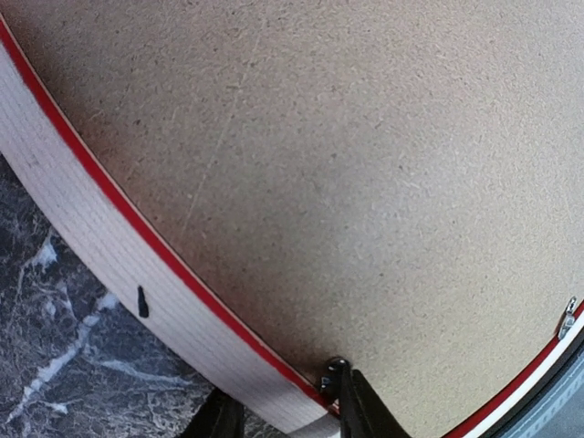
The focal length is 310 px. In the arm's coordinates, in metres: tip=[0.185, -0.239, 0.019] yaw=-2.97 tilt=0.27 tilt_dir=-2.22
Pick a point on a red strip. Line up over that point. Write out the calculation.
Red strip: pixel (46, 102)
Going straight down, the gripper lands at: (291, 385)
Gap right in the image: about -0.058 m
Gap up in the image: about 0.089 m
Image right, in the arm's axes = (cos(yaw), sin(yaw)) = (cos(-2.97), sin(-2.97)) = (-0.985, -0.171)
Image up, in the arm's axes = (-sin(yaw), cos(yaw)) = (0.171, -0.985)
Move = gap right * image right + gap up * image up = -0.058 * (-0.985, -0.171) + 0.089 * (0.171, -0.985) = (0.072, -0.078) m
New position = tip + move = (0.185, -0.239) + (0.072, -0.078) = (0.257, -0.317) m
Length of the move = sqrt(0.072^2 + (-0.078)^2) = 0.106 m
Lined up before moving (within 0.02 m)? 0.106 >= 0.02, so no
